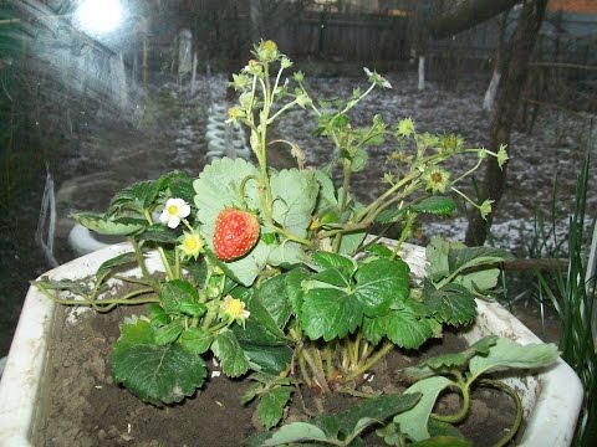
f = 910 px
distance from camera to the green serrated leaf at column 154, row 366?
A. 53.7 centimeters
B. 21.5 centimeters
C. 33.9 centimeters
A
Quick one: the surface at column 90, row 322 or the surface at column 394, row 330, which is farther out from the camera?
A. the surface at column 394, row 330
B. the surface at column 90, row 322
B
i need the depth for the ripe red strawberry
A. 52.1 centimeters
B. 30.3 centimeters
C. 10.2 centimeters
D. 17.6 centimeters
A
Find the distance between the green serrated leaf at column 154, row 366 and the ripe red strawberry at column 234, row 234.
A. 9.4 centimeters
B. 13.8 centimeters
A
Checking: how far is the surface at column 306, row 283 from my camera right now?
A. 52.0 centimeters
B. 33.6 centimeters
A
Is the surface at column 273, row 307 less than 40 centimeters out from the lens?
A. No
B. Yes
A
